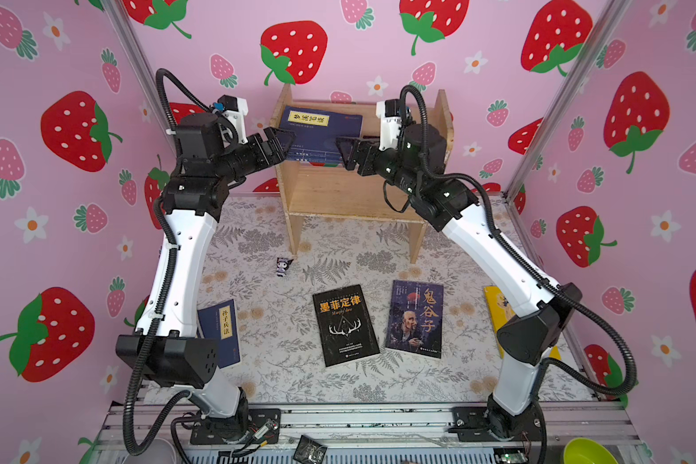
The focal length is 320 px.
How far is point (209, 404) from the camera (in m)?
0.568
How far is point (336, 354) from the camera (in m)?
0.849
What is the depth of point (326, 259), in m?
1.057
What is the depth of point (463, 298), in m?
0.966
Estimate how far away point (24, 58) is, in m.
0.573
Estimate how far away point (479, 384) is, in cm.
81.6
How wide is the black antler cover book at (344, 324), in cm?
15.2
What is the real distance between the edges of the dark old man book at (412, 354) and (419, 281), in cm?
20.8
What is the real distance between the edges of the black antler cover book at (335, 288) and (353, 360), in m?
0.208
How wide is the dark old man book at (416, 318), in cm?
15.2
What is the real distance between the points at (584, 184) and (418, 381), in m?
0.706
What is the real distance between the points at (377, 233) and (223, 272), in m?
0.528
